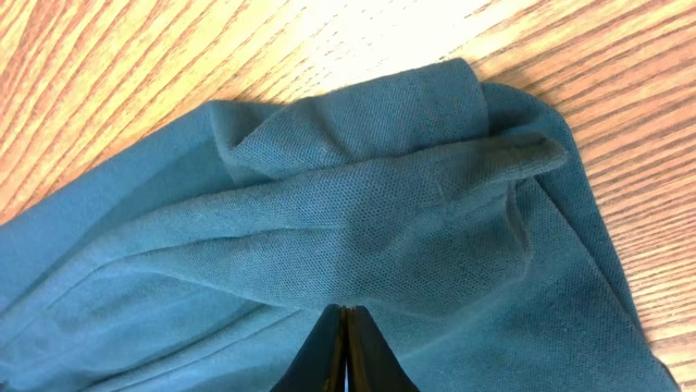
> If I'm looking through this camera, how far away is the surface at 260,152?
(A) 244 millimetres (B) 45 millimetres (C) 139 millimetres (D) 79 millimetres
C
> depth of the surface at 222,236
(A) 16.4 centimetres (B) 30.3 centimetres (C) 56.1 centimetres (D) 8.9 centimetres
A
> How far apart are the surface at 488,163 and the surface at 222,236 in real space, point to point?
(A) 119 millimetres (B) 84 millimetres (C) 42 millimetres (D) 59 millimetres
A
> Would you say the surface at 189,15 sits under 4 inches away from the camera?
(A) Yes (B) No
B
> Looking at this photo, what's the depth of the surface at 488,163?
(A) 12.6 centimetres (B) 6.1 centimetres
A
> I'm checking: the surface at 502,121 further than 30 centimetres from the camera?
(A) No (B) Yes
A
